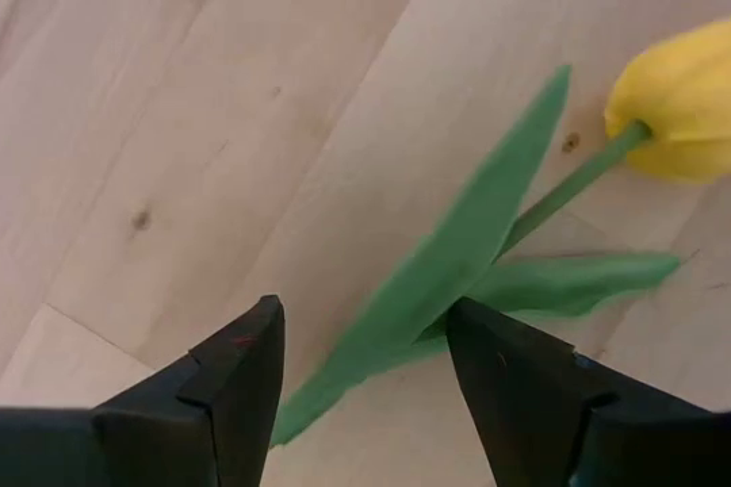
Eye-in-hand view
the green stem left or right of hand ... right
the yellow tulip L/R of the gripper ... right
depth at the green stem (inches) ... 3.7
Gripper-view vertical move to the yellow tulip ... up
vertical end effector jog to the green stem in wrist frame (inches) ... 1.8 up
